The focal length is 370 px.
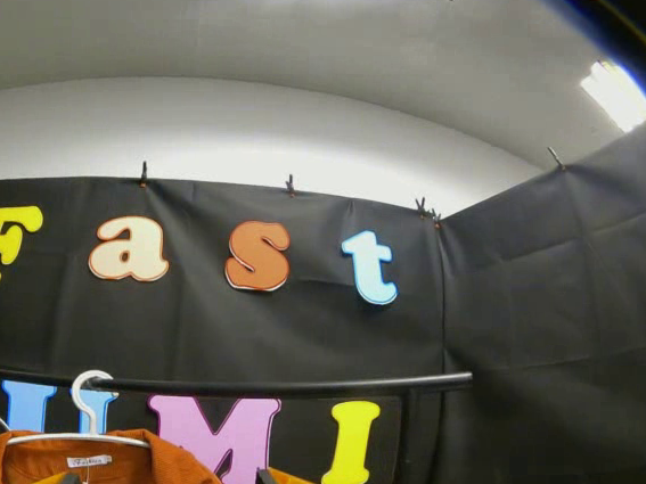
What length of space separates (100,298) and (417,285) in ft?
3.427

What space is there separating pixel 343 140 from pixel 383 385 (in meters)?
2.028

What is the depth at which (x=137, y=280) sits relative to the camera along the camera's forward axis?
0.901 metres

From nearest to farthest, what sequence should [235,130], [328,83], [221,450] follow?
[221,450]
[235,130]
[328,83]

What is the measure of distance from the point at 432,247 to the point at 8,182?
1.572 meters

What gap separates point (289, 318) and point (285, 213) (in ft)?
1.328

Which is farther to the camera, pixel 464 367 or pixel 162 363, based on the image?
pixel 464 367

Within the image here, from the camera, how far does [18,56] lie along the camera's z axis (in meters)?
1.422

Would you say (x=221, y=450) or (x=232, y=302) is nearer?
(x=221, y=450)

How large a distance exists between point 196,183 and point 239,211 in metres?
0.184

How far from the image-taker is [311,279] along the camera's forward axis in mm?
1117

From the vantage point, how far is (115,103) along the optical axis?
5.714 ft

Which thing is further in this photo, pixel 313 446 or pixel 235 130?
pixel 235 130

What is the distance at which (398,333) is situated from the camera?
1.149m

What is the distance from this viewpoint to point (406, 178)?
2.185 metres

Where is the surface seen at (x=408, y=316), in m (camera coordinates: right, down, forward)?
(0.302, 0.259, 1.199)

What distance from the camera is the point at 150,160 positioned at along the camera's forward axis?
62.01 inches

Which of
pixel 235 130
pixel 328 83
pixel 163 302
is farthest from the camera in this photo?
pixel 328 83

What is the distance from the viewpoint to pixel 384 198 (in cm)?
149.9

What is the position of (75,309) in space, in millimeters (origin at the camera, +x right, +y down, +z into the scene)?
(-647, 191, 784)

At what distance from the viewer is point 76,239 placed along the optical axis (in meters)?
0.882

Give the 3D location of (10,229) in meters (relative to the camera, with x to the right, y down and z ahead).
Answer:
(-0.900, -0.091, 0.792)

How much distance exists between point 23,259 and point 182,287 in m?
0.490
